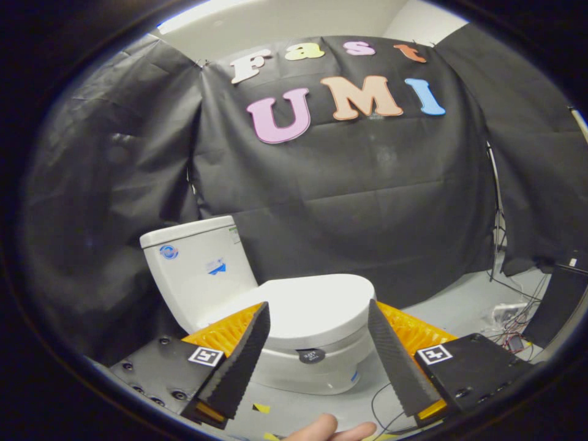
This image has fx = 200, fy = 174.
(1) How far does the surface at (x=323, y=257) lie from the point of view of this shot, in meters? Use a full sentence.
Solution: Seen from the camera, the surface at (x=323, y=257) lies at a depth of 0.825 meters.
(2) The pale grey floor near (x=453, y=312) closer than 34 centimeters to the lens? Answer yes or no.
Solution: no
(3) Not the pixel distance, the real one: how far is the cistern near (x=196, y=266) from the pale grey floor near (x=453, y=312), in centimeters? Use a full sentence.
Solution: Measured in 3D, the distance from the cistern near (x=196, y=266) to the pale grey floor near (x=453, y=312) is 101.4 centimeters.
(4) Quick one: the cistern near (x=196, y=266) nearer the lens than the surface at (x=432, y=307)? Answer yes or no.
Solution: yes
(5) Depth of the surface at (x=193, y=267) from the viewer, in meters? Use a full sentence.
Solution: Measured from the camera, the surface at (x=193, y=267) is 0.515 meters away.
